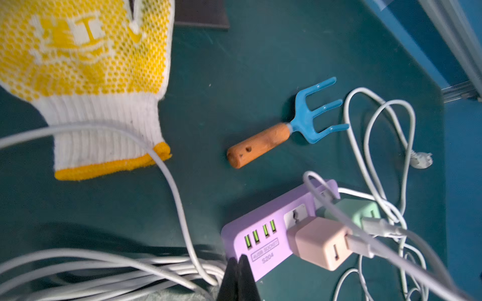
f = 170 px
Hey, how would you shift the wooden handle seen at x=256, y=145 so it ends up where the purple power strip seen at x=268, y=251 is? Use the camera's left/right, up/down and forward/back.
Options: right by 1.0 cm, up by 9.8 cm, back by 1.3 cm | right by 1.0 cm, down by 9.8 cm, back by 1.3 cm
right by 1.0 cm, down by 9.8 cm, back by 1.3 cm
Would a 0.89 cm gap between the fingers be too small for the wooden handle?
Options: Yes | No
Yes
